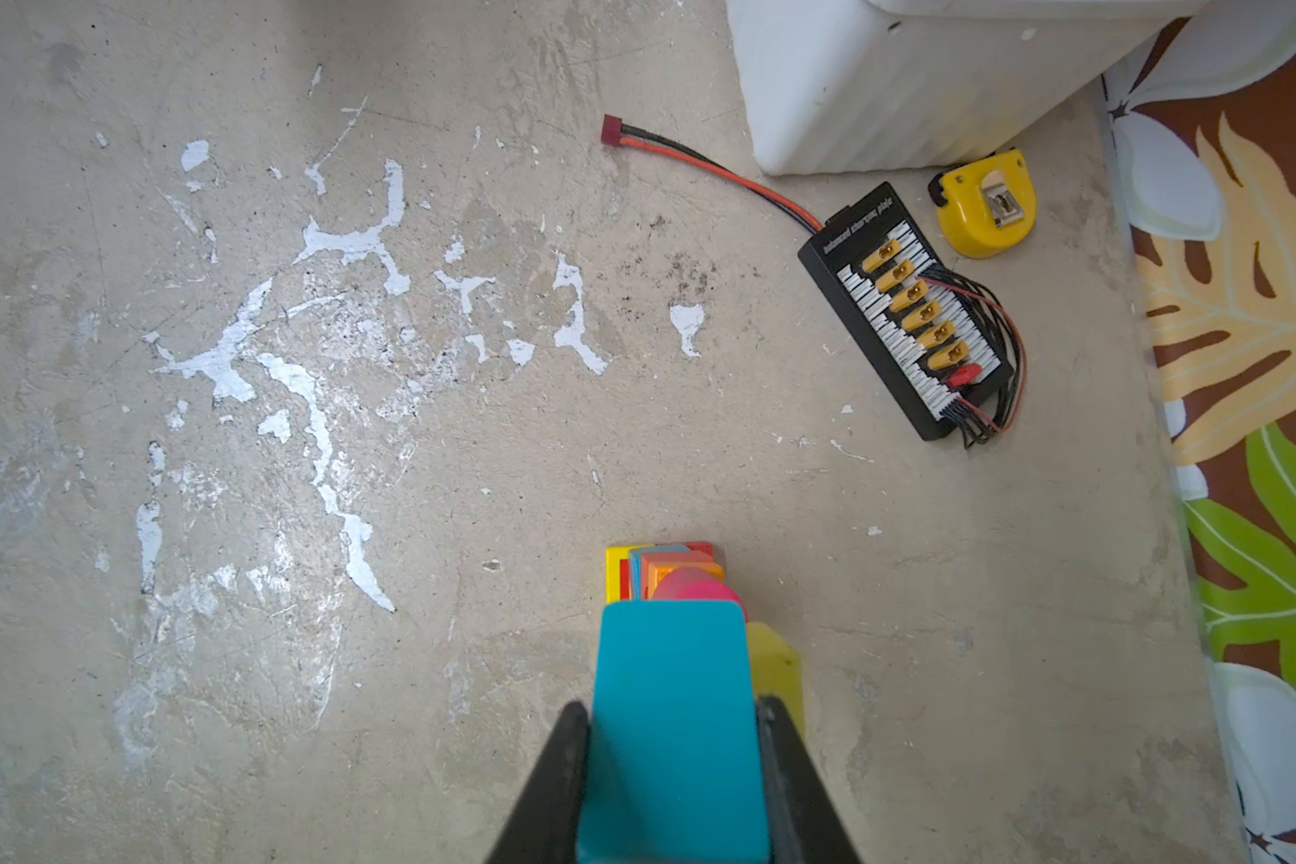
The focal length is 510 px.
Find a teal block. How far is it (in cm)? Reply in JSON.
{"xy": [671, 821], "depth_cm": 8.0}
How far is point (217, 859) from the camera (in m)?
0.244
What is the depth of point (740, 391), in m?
0.304
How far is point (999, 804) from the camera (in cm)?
31.0
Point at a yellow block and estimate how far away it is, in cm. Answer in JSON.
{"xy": [776, 662], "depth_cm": 14.3}
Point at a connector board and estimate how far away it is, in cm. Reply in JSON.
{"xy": [865, 260], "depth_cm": 30.8}
